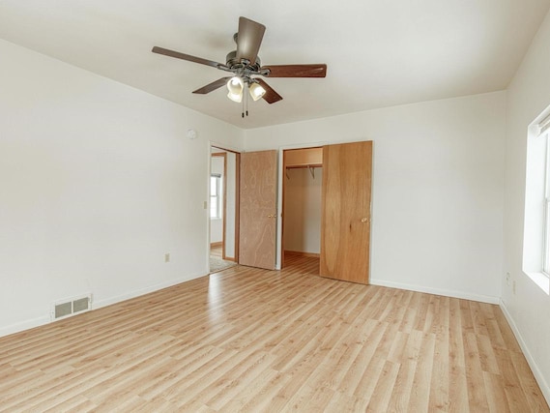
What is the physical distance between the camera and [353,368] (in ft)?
6.55

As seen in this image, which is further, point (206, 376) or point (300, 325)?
point (300, 325)

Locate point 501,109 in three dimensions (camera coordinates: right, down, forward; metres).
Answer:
(2.66, -1.13, 3.16)

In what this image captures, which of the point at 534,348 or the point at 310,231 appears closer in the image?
the point at 534,348

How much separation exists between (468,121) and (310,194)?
3.32 meters

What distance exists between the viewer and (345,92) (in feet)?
10.9

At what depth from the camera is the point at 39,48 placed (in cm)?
257

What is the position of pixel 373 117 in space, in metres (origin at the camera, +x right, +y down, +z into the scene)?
(1.43, -1.28, 3.96)

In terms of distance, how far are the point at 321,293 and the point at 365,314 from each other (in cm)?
78

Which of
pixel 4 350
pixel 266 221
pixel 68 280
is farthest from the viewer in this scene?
pixel 266 221

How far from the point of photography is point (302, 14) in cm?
196

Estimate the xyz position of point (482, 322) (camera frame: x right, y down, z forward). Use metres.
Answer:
(2.10, 1.17, 2.72)

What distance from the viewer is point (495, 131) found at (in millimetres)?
3200

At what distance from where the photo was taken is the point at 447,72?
8.97 feet

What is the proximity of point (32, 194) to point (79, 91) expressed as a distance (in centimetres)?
113

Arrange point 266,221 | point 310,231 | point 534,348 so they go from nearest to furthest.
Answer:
point 534,348, point 266,221, point 310,231

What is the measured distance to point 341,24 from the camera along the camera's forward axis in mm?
2045

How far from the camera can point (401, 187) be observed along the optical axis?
3778 mm

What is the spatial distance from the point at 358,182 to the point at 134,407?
11.3ft

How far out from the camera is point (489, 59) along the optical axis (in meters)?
2.46

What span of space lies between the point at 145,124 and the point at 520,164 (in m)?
4.08

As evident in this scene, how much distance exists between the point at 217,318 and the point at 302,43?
106 inches

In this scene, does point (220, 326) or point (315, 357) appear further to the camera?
point (220, 326)
